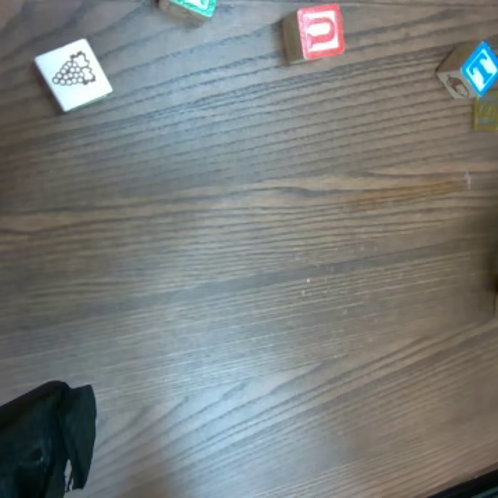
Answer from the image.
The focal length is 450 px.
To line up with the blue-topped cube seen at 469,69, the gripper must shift right.
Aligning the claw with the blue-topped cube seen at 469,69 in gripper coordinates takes 5.2 in to the right and 1.8 in up.
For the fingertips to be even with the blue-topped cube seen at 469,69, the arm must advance 11.5 in.
